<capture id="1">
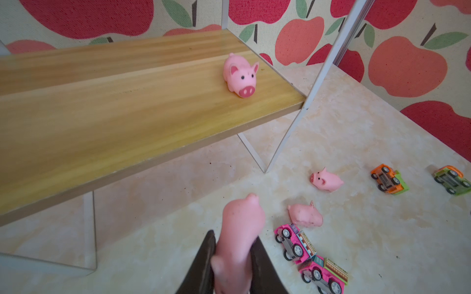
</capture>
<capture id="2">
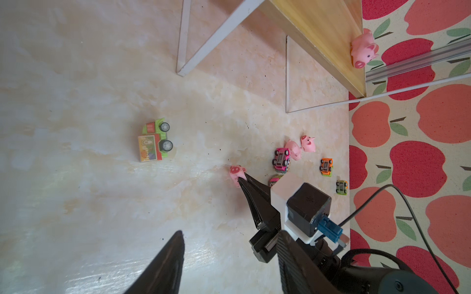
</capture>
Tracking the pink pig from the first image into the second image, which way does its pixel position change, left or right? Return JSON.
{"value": "right"}
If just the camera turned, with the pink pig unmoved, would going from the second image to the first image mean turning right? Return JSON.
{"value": "yes"}
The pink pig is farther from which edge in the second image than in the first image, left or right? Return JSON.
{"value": "left"}
